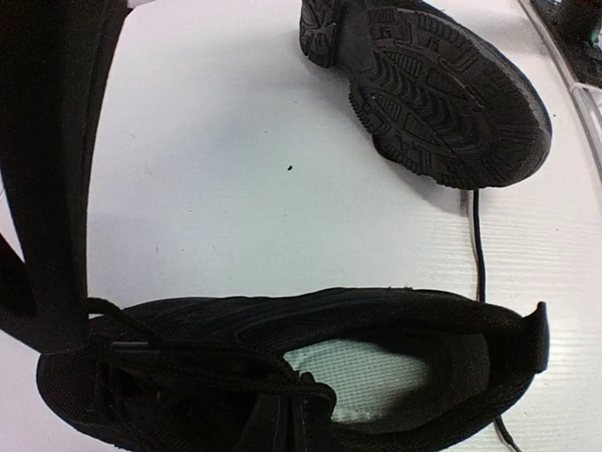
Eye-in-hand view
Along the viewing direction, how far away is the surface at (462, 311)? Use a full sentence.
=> The distance between the lens and the surface at (462, 311) is 9.1 cm.
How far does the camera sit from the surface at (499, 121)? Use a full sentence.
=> The camera sees the surface at (499, 121) at a depth of 14.2 cm.
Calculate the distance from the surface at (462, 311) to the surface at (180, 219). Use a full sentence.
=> In the real scene, the surface at (462, 311) and the surface at (180, 219) are separated by 21.6 cm, point to point.
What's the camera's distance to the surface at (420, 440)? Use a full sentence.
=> The photo places the surface at (420, 440) at a depth of 8.5 cm.
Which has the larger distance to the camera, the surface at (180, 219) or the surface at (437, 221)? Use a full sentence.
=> Of the two, the surface at (180, 219) and the surface at (437, 221), the farther is the surface at (180, 219).
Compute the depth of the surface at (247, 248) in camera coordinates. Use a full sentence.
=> The surface at (247, 248) sits 22.5 cm from the camera.
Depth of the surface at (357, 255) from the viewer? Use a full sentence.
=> The surface at (357, 255) lies at roughly 20.8 cm from the camera.
